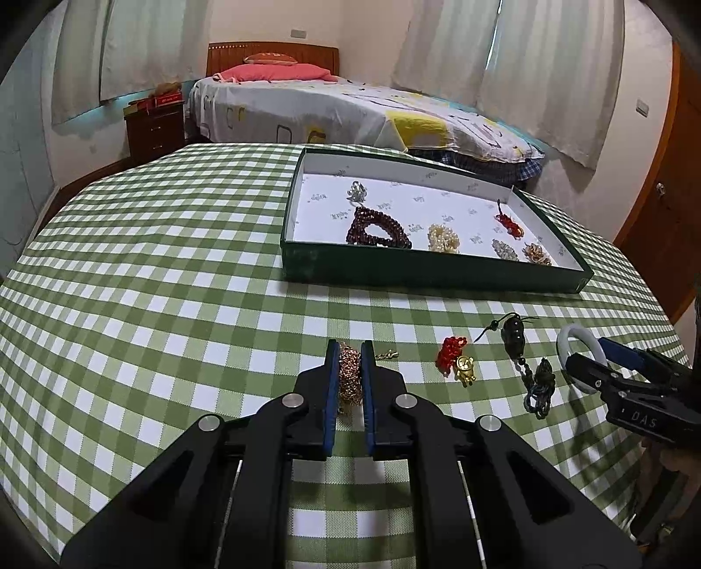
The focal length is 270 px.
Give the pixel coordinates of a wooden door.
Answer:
(666, 197)

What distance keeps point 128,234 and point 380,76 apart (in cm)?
254.2

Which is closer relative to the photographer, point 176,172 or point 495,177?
point 176,172

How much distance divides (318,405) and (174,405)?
0.096 m

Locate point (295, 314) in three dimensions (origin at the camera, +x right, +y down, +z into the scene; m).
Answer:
(-0.035, 0.020, 0.170)

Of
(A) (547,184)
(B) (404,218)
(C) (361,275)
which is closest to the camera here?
(C) (361,275)

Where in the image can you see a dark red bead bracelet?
(378, 228)

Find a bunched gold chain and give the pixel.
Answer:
[349,380]

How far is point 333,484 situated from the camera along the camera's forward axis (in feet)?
0.327

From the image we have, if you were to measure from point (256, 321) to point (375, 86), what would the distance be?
236.6 centimetres

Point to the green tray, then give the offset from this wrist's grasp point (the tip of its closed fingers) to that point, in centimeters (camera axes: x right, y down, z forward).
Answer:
(434, 276), offset (6.3, -3.9, 6.5)

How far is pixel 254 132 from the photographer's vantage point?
892 mm

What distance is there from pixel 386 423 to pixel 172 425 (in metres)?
0.113

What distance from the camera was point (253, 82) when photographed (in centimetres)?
127.1

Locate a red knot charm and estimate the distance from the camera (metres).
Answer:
(508,221), 0.308 metres

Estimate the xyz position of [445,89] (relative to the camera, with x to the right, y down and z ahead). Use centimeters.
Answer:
(67.4, -137.4, 147.8)

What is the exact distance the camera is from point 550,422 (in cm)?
12.7

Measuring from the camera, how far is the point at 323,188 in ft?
0.988

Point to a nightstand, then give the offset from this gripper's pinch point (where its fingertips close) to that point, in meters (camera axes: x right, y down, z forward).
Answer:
(154,127), offset (-1.382, -1.123, 1.146)

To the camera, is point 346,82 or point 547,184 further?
point 346,82

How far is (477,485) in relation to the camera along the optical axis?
0.048 m

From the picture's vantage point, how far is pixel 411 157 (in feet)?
1.582

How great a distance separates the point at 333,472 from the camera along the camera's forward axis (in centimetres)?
10.4
